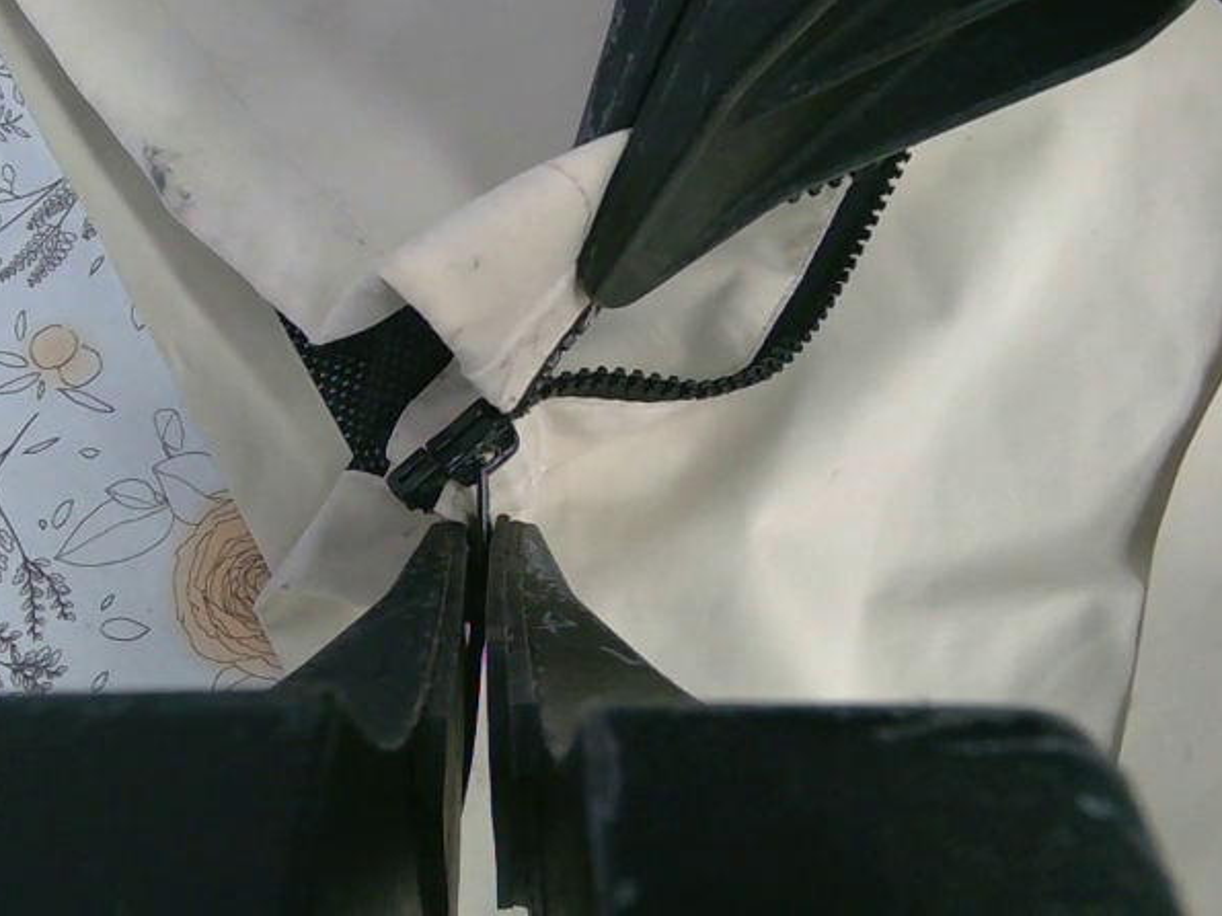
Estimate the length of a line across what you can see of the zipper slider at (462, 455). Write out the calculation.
Actual span ≈ 2.0 cm
Opposite edges: (404, 503), (508, 418)
Span in the image = √((508 − 404)² + (503 − 418)²) = 134 px
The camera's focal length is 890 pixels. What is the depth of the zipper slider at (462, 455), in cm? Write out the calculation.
Distance = focal length × actual span / span in the image = 890 × 2.0 / 134 = 13.3 cm
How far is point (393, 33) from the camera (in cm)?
18.4
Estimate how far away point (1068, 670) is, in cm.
17.6
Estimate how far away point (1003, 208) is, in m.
0.198
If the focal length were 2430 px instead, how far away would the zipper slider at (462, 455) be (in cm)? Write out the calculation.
Distance = focal length × actual span / span in the image = 2430 × 2.0 / 134 = 36.3 cm
